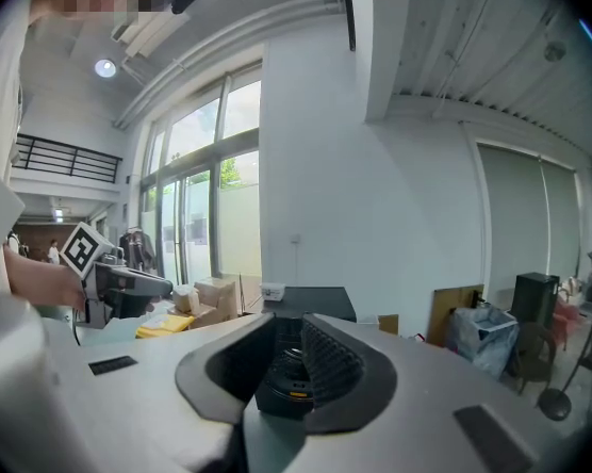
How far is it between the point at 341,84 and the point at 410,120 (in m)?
0.906

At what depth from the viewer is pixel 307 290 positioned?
119.8 centimetres

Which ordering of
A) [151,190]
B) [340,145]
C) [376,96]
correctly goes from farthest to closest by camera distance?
[151,190] > [340,145] > [376,96]

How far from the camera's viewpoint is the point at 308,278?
1.592 m

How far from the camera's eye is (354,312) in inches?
30.93

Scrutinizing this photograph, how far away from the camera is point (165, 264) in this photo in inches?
106.09

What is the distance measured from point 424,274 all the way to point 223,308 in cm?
219.2

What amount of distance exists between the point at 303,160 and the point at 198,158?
207.4cm

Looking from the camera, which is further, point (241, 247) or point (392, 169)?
point (241, 247)

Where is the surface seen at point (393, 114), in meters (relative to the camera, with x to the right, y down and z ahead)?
(1.052, -1.273, 1.318)

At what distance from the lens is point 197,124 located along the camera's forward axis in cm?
252.7

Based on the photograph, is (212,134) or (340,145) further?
(212,134)

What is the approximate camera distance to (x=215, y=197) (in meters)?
2.303

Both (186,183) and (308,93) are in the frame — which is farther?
(186,183)

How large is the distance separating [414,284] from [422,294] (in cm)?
13.4

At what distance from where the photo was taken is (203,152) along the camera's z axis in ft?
7.733

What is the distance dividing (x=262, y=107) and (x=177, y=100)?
3.142m

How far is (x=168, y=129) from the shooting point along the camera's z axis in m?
2.754

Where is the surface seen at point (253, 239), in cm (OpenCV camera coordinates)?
(-56.1, 3.8, 210.6)

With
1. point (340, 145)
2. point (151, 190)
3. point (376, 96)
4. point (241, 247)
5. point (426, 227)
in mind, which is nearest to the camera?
point (376, 96)

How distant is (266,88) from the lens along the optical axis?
67.33 inches

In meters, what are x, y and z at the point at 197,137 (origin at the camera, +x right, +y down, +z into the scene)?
(-1.898, -1.919, 2.504)

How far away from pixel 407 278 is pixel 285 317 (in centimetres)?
123.5
